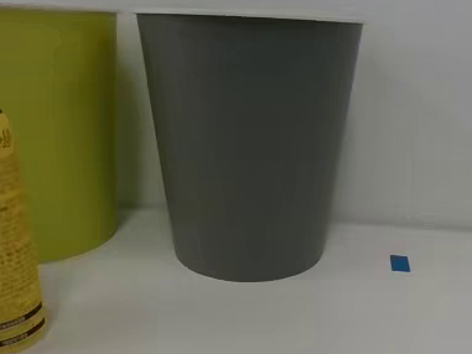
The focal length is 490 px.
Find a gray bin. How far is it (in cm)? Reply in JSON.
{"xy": [249, 140], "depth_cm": 39.9}
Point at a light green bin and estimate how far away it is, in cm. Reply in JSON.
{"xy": [56, 130], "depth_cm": 43.0}
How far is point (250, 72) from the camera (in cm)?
37.0
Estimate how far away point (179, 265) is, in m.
0.488
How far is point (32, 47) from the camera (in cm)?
38.8
